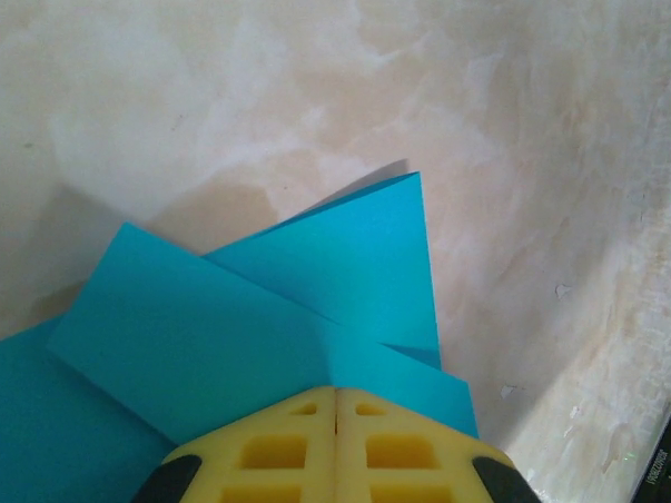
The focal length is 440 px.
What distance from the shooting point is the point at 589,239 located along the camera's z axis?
7.71 inches

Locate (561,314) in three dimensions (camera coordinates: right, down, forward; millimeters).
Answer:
(95, 27, 185)

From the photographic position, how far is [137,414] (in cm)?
6.5

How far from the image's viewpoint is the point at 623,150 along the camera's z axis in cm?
21.3

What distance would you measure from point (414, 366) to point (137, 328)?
68 mm

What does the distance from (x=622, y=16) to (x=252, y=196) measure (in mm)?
203

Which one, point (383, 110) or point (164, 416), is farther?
point (383, 110)

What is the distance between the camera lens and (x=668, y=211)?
29.6 cm

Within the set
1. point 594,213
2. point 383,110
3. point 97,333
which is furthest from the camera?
point 594,213

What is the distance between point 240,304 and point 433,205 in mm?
61

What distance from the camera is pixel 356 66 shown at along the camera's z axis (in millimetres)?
89

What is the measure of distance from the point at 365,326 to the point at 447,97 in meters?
0.06

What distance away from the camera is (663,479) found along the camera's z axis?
1.182 feet

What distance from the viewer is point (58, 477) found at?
0.199 ft

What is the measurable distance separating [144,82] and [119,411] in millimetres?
49

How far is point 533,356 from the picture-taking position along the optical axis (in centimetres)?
17.0

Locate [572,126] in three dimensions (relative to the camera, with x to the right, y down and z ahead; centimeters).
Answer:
(9.2, -4.8, 16.8)

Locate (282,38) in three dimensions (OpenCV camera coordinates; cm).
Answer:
(-0.9, -3.8, 7.7)

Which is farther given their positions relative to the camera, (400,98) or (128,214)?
(400,98)

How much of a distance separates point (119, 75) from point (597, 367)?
0.832 feet

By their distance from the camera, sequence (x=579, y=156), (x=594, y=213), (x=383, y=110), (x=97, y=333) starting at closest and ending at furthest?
(x=97, y=333), (x=383, y=110), (x=579, y=156), (x=594, y=213)

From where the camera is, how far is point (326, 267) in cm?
8.7
